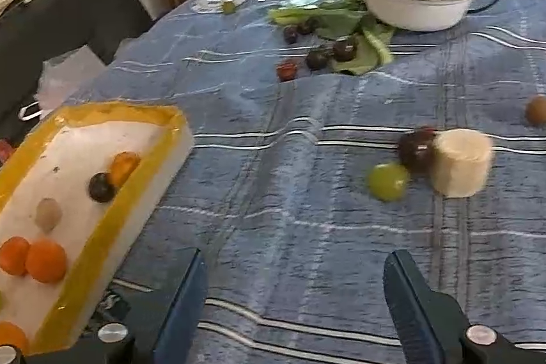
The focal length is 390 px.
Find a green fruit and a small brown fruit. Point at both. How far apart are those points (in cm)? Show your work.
Green fruit: pixel (388, 182), depth ~ 23.5 cm
Small brown fruit: pixel (540, 110), depth ~ 24.5 cm
Difference in the image plane ~ 13.2 cm
Depth difference = 24.5 - 23.5 = 1.0 cm
Total distance = sqrt(difference in the image plane**2 + depth difference**2) = sqrt(13.2**2 + 1.0**2) = 13.2 cm
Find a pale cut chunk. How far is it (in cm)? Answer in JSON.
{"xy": [461, 162], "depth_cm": 21.7}
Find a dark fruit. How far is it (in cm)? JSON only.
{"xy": [419, 150], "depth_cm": 22.9}
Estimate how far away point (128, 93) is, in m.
0.462
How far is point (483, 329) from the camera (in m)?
0.073
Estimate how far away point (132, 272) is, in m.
0.251
